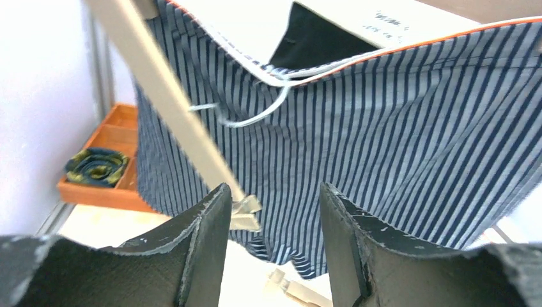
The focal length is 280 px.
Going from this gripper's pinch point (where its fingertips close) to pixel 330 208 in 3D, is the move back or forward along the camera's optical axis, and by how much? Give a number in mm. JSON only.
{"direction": "back", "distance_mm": 30}

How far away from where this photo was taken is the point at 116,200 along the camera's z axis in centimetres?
47.6

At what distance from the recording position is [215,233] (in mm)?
103

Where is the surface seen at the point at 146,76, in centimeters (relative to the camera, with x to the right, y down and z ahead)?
(-8.6, -5.1, 18.3)

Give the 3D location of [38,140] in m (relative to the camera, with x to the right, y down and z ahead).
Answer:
(-0.370, -0.020, 0.425)

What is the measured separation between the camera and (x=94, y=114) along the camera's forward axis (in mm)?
598

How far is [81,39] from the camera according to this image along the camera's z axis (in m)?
0.501

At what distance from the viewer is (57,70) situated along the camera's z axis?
1.473 feet

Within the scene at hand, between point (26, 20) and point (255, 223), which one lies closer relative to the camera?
point (255, 223)

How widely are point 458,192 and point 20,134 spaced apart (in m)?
0.530

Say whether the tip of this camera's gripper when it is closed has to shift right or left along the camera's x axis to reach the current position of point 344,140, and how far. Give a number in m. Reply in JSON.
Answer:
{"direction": "right", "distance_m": 0.048}

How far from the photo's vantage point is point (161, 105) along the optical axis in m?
0.195

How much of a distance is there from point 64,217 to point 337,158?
488 millimetres

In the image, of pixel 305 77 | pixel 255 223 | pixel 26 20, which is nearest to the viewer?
pixel 305 77

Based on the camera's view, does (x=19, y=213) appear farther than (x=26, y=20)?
Yes

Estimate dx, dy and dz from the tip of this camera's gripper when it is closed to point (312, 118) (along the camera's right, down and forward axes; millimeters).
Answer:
(25, -43, 37)

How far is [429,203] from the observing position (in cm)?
20.7

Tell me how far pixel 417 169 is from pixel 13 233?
54.0cm

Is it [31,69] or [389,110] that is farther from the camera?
[31,69]

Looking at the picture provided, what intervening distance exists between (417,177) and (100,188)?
0.477m

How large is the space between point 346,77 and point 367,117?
0.102 ft

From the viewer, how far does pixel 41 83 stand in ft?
1.358

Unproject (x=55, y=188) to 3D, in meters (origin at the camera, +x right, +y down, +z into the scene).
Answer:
(-0.394, 0.062, 0.489)

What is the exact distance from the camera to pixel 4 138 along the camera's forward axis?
0.360 metres

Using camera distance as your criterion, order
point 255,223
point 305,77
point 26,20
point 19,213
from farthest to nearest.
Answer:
point 19,213, point 26,20, point 255,223, point 305,77

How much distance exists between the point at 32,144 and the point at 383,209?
19.67 inches

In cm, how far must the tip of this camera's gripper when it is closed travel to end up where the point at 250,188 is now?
9.2
